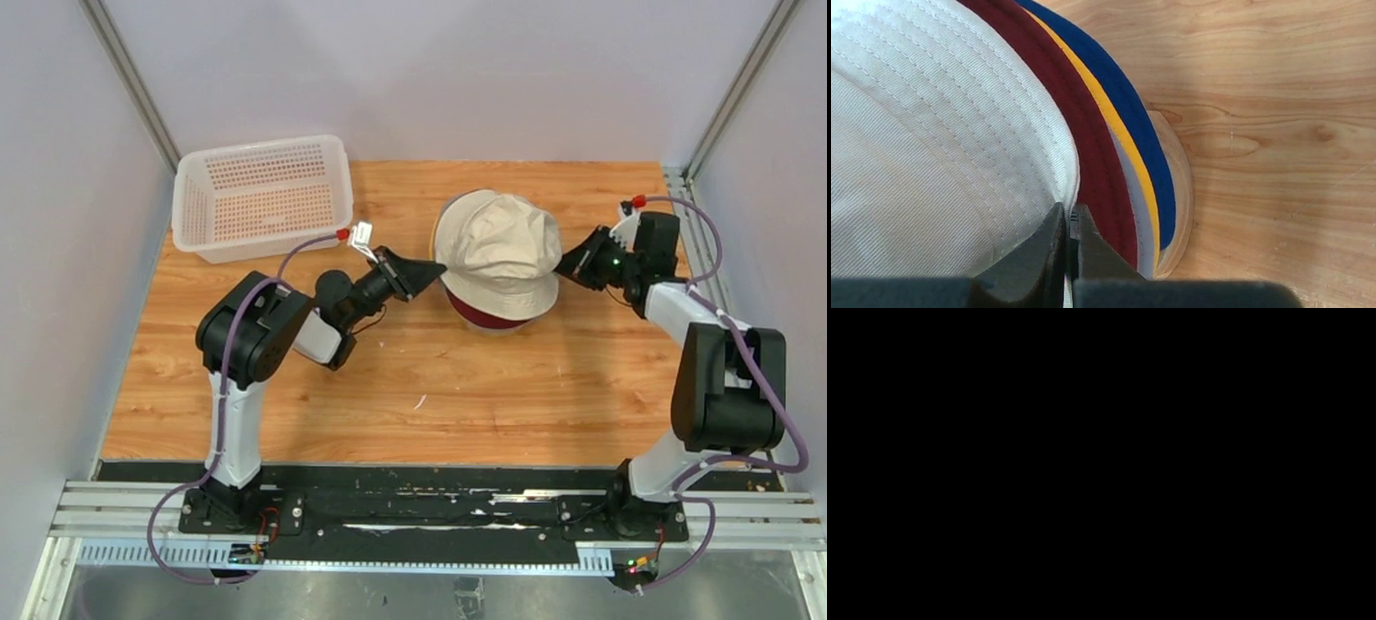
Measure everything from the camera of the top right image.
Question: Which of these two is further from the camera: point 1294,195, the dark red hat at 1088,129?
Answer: Point 1294,195 is more distant.

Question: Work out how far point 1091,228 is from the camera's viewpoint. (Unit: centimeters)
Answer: 11.4 centimeters or so.

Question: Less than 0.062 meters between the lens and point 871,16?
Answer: nope

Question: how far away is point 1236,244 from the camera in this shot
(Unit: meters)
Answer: The depth is 0.224 meters.

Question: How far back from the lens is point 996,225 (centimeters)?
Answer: Close to 13.3 centimeters.

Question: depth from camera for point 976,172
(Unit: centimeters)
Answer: It's roughly 13.6 centimeters from the lens.

